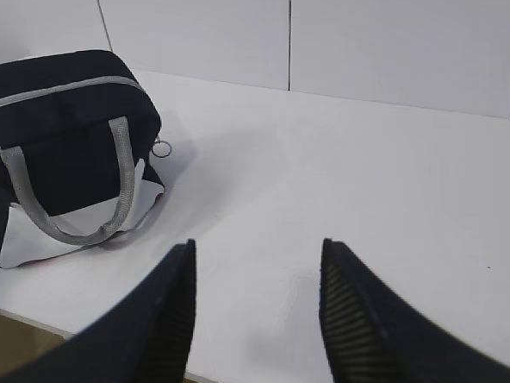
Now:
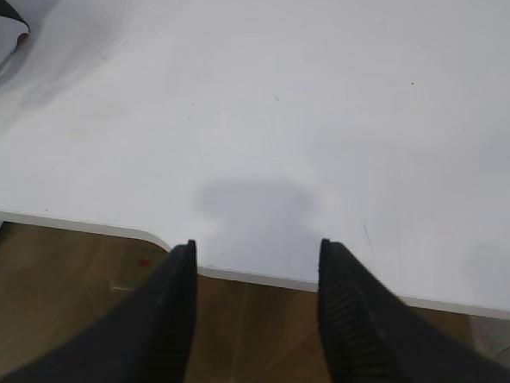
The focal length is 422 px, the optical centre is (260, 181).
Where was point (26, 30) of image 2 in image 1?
[162, 191]
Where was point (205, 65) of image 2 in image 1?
[298, 231]
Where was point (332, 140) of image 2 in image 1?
hidden
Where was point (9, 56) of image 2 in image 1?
[147, 212]
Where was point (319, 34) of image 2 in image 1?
[401, 208]
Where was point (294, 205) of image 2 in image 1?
hidden
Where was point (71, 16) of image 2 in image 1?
[197, 179]
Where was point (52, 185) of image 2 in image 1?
hidden
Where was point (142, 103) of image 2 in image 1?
[243, 262]
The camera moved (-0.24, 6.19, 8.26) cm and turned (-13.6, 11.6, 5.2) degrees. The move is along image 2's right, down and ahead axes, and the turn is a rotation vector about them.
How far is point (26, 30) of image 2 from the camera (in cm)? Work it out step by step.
Match in image 1: (162, 191)
Lens distortion: small
Corrected for the turn = (162, 191) rotated by (13.6, -11.6, -5.2) degrees = (59, 100)
Disparity in y = 100 - 30 = 70 px
Pixels from centre = 100 - 181 = -81 px
Depth = (focal length * move down - pixels from centre * move ahead) / disparity = (422 * 6.19 - (-81) * 8.26) / 70 = (2612.18 - (-669.06)) / 70 = 3281.24 / 70 = 46.9 cm
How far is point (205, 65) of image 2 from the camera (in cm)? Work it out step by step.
Match in image 1: (298, 231)
Lens distortion: small
Corrected for the turn = (298, 231) rotated by (13.6, -11.6, -5.2) degrees = (212, 130)
Disparity in y = 130 - 65 = 65 px
Pixels from centre = 130 - 181 = -51 px
Depth = (focal length * move down - pixels from centre * move ahead) / disparity = (422 * 6.19 - (-51) * 8.26) / 65 = (2612.18 - (-421.26)) / 65 = 3033.44 / 65 = 46.7 cm
